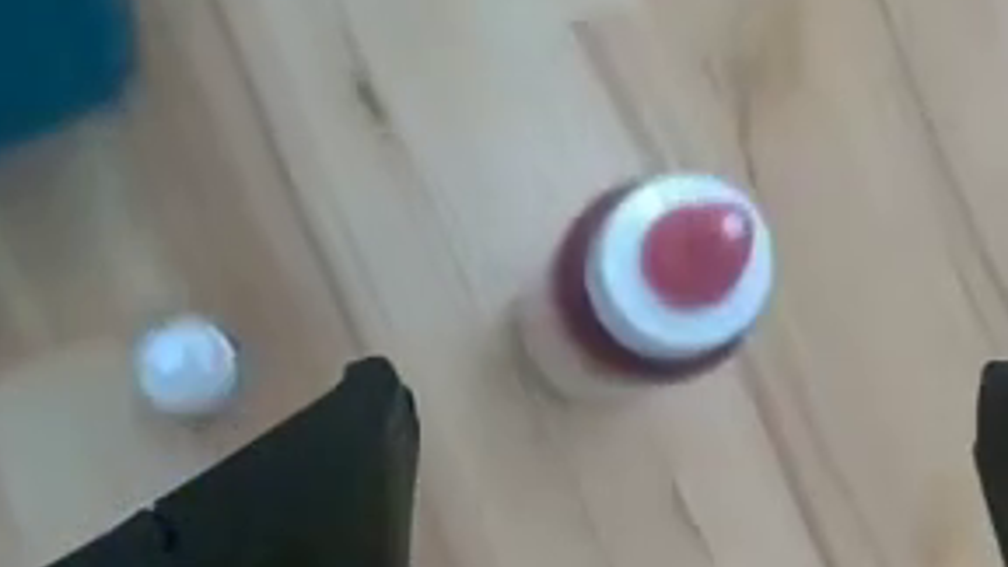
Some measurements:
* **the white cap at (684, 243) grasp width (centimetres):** 2.7
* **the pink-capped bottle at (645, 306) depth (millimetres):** 170
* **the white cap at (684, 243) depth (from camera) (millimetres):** 170
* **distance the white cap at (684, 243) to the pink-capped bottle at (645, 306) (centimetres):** 1.1
